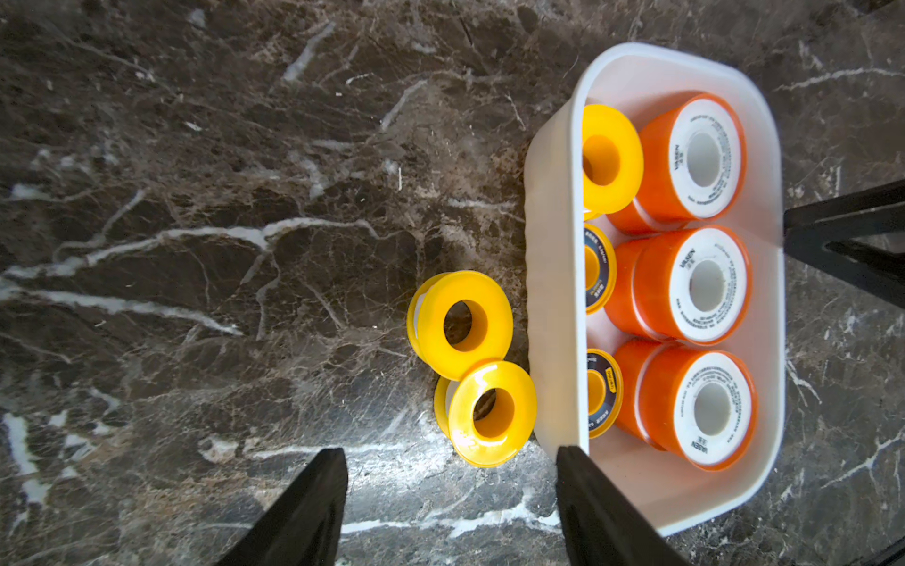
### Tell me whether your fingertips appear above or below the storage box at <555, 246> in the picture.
below

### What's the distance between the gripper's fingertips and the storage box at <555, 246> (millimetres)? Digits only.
116

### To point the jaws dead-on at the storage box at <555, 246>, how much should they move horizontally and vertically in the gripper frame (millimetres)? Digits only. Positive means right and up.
(57, 27)

